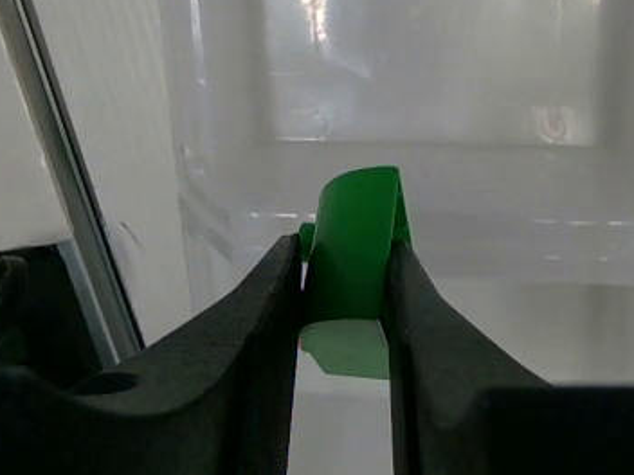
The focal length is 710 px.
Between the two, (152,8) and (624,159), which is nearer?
(624,159)

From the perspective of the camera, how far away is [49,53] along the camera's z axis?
0.309 m

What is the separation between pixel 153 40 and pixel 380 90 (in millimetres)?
97

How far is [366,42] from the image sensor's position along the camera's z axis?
26.9 centimetres

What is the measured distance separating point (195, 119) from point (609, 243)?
0.481 feet

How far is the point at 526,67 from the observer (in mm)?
259

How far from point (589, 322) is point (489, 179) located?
0.288 feet

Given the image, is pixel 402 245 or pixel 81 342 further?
pixel 81 342

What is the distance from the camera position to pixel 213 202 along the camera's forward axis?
0.762 feet

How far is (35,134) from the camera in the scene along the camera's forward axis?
0.312 metres

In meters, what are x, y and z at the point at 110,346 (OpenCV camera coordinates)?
(-0.096, 0.050, 0.347)

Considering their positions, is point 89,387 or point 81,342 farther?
point 81,342

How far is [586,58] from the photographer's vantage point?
0.253 m

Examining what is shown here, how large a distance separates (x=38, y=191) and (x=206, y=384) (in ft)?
0.896

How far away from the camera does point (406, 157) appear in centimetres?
27.2

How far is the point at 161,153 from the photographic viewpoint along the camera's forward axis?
30.9cm

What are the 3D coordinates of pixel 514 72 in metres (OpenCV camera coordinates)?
(0.076, -0.063, 0.261)
